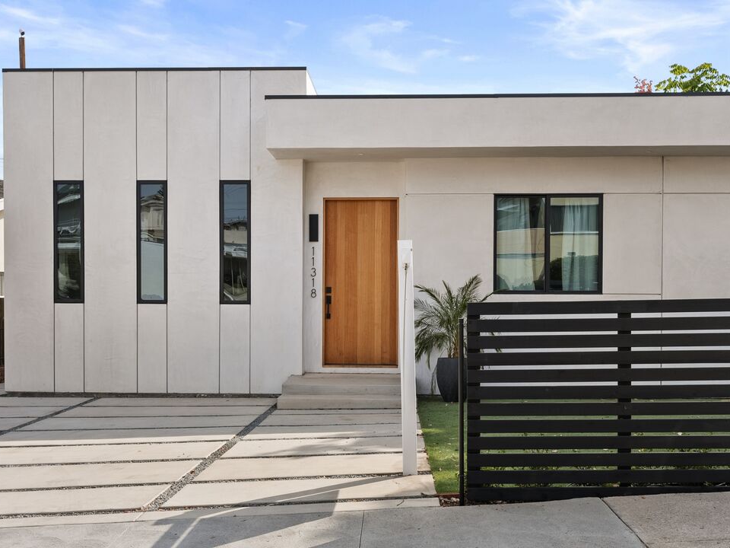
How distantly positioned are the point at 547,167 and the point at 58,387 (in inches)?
293

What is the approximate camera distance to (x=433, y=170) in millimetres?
9673

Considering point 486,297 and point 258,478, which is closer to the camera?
point 258,478

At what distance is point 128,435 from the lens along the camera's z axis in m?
7.41

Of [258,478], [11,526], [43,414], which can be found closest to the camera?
[11,526]

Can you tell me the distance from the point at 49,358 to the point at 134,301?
4.80ft

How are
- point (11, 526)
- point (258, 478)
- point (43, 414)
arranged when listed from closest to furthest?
1. point (11, 526)
2. point (258, 478)
3. point (43, 414)

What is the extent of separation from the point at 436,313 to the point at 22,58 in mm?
20527

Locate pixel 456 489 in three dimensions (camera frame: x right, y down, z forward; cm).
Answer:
(66, 155, 509)

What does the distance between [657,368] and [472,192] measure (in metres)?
5.39

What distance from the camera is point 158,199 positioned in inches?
398

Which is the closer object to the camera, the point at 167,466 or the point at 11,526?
the point at 11,526

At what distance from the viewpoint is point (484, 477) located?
470cm

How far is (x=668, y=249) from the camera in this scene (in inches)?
370

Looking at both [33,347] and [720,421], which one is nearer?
[720,421]

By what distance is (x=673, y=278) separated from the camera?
9401mm

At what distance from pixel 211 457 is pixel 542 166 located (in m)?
5.80

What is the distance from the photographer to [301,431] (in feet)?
24.7

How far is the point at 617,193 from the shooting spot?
946 cm

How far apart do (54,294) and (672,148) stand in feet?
28.1

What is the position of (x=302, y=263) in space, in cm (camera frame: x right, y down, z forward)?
(-86, -14, 990)

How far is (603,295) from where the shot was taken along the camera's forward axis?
948 centimetres

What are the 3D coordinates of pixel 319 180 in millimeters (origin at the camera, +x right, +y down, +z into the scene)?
(-635, -1318, 10118)
